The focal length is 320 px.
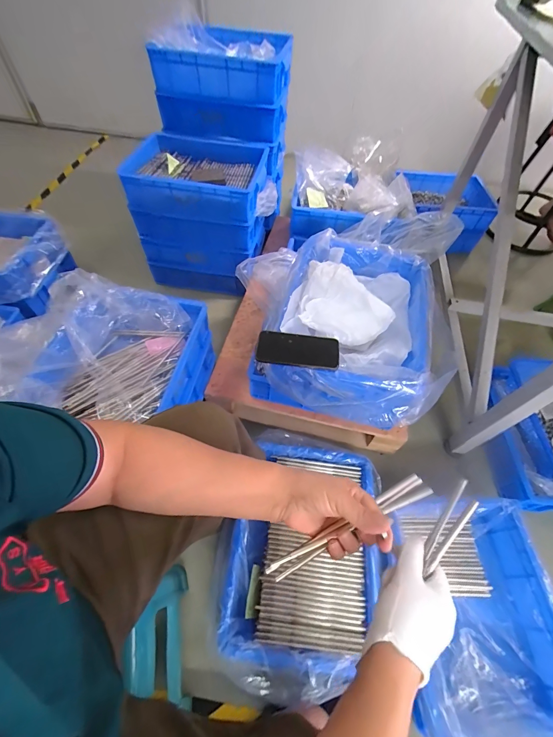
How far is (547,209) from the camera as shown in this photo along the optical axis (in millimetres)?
1387

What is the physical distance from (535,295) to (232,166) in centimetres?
154.8

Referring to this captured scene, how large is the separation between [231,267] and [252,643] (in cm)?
102.2

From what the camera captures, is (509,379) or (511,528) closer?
(511,528)

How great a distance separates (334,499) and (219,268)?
38.25 inches

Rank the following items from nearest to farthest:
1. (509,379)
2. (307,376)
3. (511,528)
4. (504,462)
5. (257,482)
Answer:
(257,482) → (307,376) → (511,528) → (504,462) → (509,379)

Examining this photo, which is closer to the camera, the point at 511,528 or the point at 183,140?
the point at 511,528

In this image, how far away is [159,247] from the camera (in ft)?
3.692

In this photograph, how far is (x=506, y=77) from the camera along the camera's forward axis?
2.989 ft

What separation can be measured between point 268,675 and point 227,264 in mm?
1070

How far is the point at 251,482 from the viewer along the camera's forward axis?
0.348m

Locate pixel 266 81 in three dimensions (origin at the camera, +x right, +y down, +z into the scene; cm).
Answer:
(-2.9, -81.7, 89.9)

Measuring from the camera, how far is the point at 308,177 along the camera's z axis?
1038mm

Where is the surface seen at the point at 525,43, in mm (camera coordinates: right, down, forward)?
(658, -859, 833)

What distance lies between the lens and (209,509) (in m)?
0.357

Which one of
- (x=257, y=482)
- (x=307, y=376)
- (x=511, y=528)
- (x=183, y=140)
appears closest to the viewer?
(x=257, y=482)

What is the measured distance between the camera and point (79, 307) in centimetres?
73.6

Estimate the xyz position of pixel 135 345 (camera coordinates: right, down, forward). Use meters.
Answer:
(-0.361, -0.060, 0.807)

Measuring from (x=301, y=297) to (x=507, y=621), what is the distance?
0.844m

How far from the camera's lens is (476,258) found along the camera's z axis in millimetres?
1426

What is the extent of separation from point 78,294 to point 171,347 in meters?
0.248

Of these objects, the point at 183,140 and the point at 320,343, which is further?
the point at 183,140

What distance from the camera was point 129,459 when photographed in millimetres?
348
